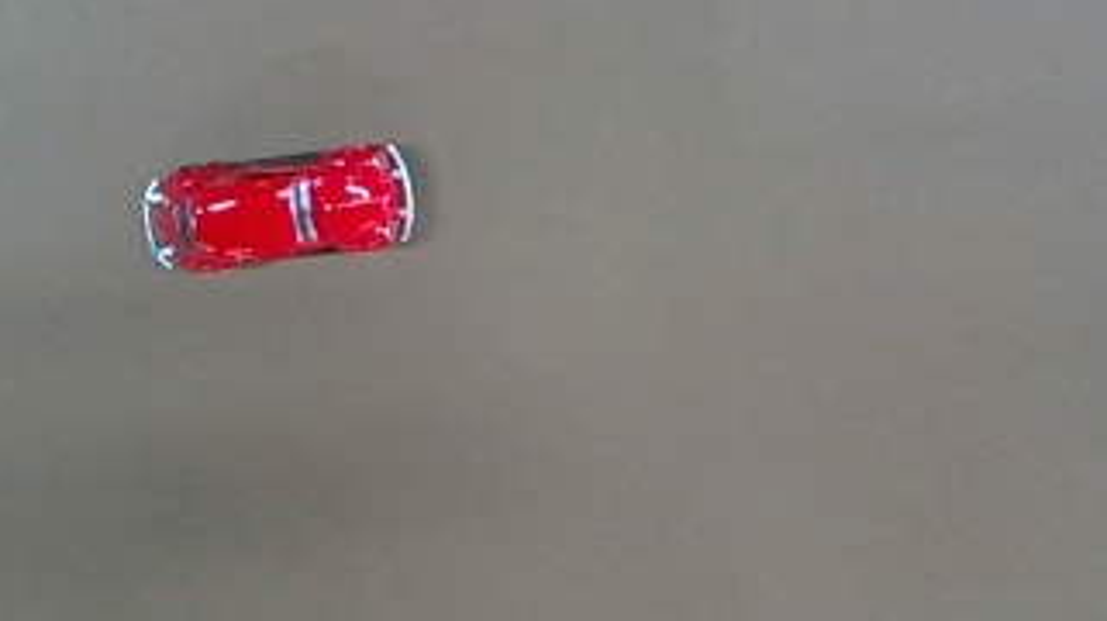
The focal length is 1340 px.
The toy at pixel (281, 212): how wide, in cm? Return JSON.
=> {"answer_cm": 4}
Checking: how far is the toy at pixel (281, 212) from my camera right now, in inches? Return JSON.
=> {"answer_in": 22}
